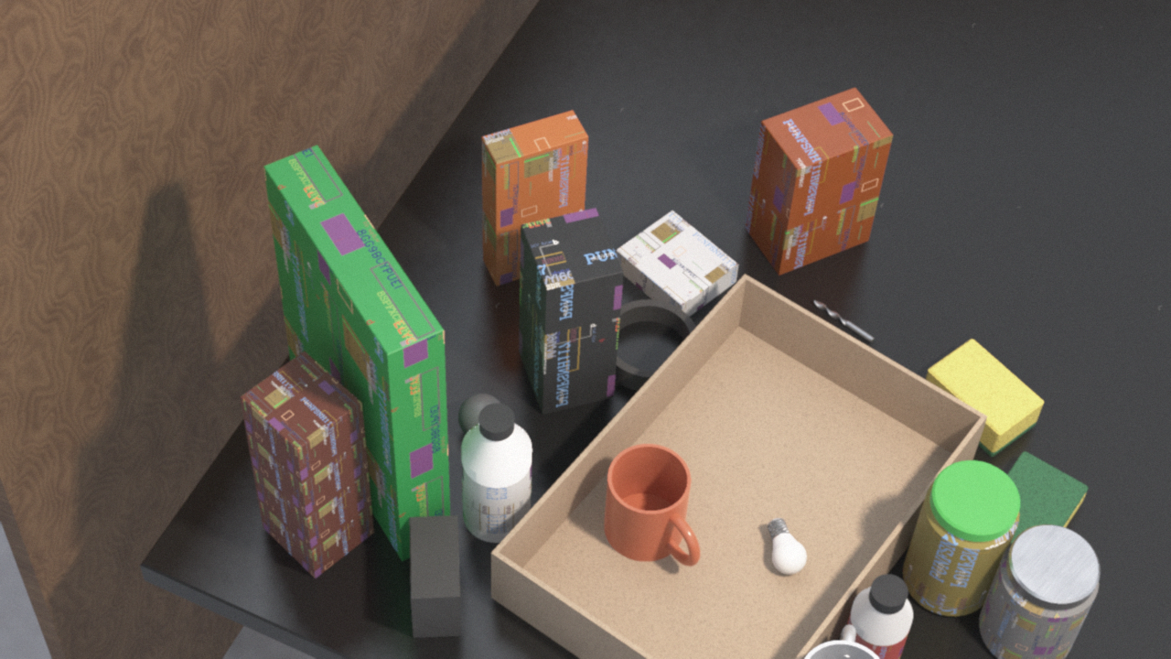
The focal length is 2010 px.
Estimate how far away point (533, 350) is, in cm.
182.5
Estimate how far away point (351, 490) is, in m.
1.693
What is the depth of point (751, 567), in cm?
176.3
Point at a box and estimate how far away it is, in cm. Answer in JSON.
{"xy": [435, 576], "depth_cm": 167.1}
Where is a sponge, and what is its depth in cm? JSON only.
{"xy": [988, 394], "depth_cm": 184.1}
